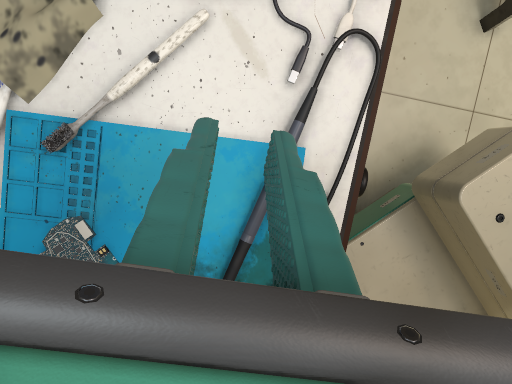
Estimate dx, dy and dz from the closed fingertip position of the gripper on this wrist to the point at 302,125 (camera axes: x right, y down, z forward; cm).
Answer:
(4.5, -3.2, 12.7)

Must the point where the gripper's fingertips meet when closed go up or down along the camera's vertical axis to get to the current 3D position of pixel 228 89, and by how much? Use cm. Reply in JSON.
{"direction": "up", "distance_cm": 6.2}

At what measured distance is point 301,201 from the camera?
138 mm

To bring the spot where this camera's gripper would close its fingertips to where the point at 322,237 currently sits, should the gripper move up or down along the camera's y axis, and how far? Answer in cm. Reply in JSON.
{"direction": "down", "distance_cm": 3.7}

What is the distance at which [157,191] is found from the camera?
12.6 cm

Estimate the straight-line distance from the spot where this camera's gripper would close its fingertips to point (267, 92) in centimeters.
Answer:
14.8

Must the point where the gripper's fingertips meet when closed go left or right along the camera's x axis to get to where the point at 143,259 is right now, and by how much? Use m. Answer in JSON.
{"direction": "left", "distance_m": 0.020}

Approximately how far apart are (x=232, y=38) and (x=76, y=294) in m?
0.302

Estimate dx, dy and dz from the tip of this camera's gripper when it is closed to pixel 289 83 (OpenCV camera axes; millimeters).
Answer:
(35, -68, 135)

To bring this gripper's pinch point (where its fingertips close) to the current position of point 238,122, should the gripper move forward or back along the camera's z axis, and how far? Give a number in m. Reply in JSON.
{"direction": "forward", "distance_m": 0.136}

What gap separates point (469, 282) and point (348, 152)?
0.754m

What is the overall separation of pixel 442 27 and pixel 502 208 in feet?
1.989

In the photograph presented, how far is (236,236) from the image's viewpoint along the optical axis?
1.149 ft

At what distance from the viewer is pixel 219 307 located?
73mm

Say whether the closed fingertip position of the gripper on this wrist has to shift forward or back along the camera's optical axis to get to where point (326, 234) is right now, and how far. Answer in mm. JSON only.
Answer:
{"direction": "back", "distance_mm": 84}

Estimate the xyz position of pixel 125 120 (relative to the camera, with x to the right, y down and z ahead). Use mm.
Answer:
(-108, -59, 337)

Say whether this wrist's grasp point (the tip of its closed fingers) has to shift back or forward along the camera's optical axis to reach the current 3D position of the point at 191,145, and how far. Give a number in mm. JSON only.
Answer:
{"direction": "back", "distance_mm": 43}

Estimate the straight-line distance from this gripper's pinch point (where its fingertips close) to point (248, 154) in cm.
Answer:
13.6

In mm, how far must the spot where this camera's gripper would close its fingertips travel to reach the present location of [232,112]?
142

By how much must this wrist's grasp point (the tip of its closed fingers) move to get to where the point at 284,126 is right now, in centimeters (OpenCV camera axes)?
(3.1, -3.3, 13.8)
